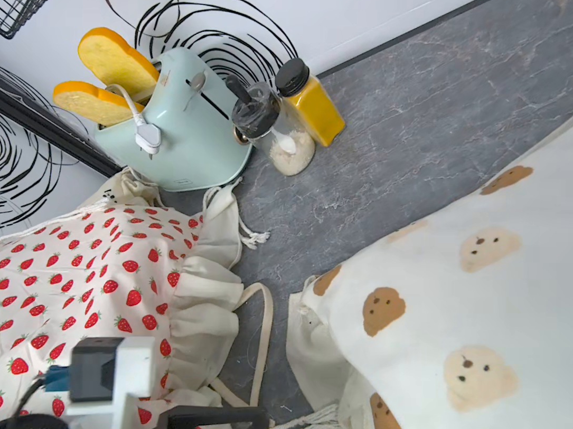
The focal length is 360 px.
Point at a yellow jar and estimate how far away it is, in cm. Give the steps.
Pixel: (301, 90)
Edge pixels: (282, 66), (335, 136)
Apparent size = √((335 − 282)² + (136 − 66)²) = 88 px
Physical size ≈ 10.8 cm
Depth = focal length × physical size ÷ apparent size = 360 × 10.8 ÷ 88 = 44.2 cm
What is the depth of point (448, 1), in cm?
47.9
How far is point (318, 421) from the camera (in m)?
0.350
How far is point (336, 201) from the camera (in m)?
0.456
